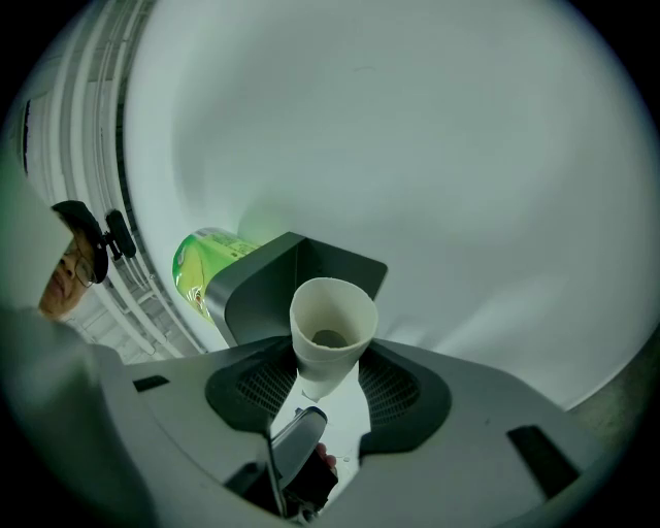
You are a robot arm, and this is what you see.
closer to viewer the holder at x=300, y=270 vs point x=356, y=255: point x=356, y=255
depth to point x=438, y=209: 0.089 m
measured depth of point x=362, y=252: 0.127 m
lens-to-point x=413, y=333 distance: 0.145 m
closer to viewer point x=400, y=149 vs point x=241, y=149: point x=400, y=149
the holder at x=300, y=270 to point x=374, y=146 straight line: 0.121 m
point x=374, y=146 z-depth: 0.086 m
d(point x=413, y=333, point x=356, y=255): 0.106 m
